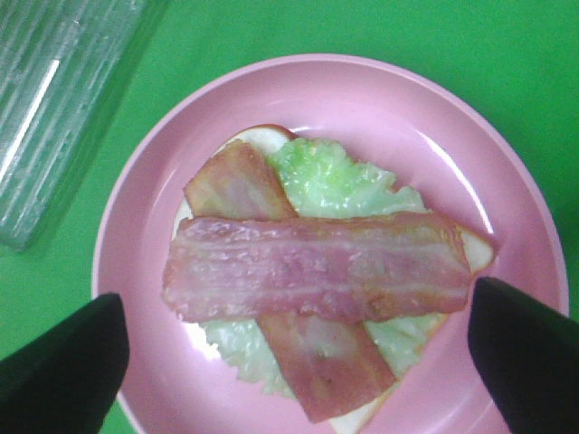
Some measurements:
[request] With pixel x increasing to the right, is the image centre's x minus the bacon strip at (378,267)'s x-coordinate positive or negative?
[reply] negative
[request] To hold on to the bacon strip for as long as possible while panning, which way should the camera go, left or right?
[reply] right
